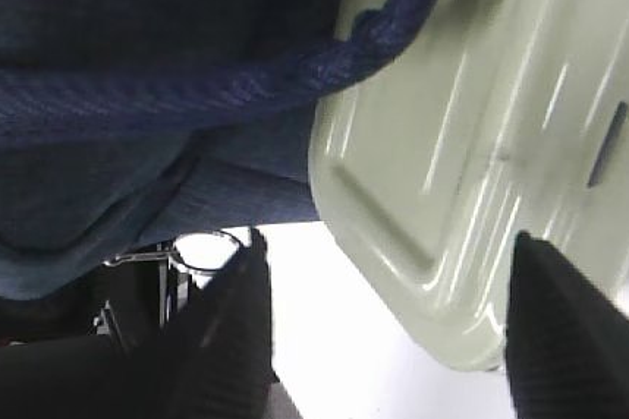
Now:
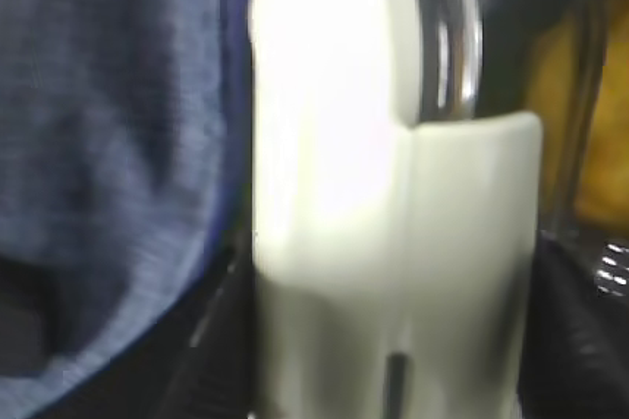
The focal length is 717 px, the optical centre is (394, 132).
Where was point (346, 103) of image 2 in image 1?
out of view
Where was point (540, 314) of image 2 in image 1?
on the gripper
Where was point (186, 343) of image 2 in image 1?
on the gripper
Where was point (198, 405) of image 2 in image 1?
on the gripper
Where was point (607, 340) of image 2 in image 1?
on the gripper
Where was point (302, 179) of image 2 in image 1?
out of view
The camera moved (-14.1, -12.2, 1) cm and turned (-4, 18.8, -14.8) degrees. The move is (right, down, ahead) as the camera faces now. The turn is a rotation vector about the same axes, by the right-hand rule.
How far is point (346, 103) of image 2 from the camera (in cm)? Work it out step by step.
In image 1: out of view, so can't triangulate
Estimated depth ≈ 9.2 cm
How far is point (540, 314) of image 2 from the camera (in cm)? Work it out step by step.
In image 1: it moves with the camera, so can't triangulate
Estimated depth ≈ 9.8 cm
